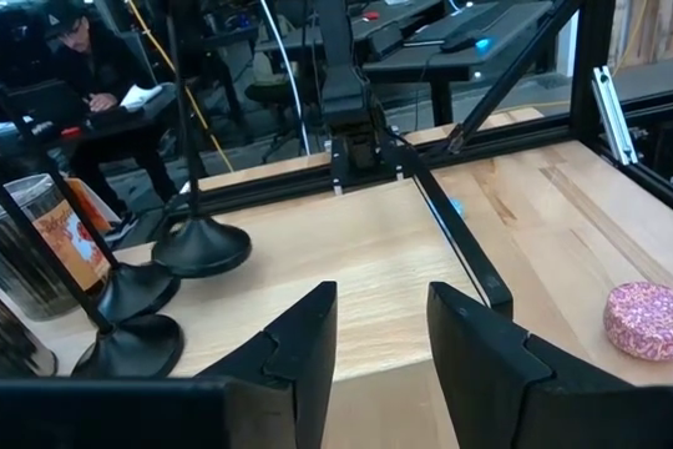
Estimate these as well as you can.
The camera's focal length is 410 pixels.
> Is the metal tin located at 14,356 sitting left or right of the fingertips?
left
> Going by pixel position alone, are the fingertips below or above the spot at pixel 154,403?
above
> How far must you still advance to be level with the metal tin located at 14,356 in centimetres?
9.7
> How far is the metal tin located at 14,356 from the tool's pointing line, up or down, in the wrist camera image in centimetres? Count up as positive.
-9.4
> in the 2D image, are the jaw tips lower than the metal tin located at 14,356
no
